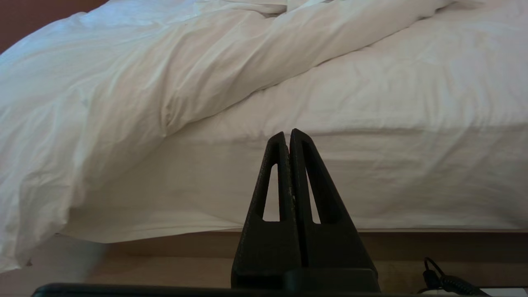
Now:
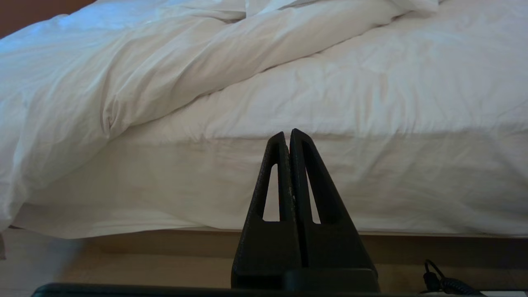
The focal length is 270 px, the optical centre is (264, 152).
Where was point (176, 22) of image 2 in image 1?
[226, 15]
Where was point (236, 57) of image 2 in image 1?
[294, 50]
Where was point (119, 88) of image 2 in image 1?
[180, 83]
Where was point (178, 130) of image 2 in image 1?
[235, 127]
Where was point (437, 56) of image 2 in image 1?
[498, 46]
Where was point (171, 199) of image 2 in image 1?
[218, 199]
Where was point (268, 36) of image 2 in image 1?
[324, 28]
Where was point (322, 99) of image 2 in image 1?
[388, 93]
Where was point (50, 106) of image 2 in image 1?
[112, 103]
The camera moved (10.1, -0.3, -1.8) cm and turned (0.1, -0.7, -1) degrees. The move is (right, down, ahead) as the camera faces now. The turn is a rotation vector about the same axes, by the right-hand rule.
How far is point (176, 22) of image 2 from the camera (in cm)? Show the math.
Same point in image 1: (226, 15)
Lens distortion: small
With the camera's turn undone = (226, 15) rotated by (-0.1, 0.7, 1) degrees = (232, 15)
Parallax in x = 232 − 176 = 56 px
Pixels from centre = 232 − 264 = -32 px
Depth = (focal length × move right − pixels from centre × move ahead) / parallax = (270 × 10.1 − (-32) × (-1.8)) / 56 = (2727 − 57.6) / 56 = 2669.4 / 56 = 47.7 cm
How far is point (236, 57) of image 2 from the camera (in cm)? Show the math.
Same point in image 1: (294, 50)
Lens distortion: small
With the camera's turn undone = (294, 50) rotated by (-0.1, 0.7, 1) degrees = (299, 51)
Parallax in x = 299 − 236 = 63 px
Pixels from centre = 299 − 264 = 35 px
Depth = (focal length × move right − pixels from centre × move ahead) / parallax = (270 × 10.1 − 35 × (-1.8)) / 63 = (2727 − (-63)) / 63 = 2790 / 63 = 44.3 cm
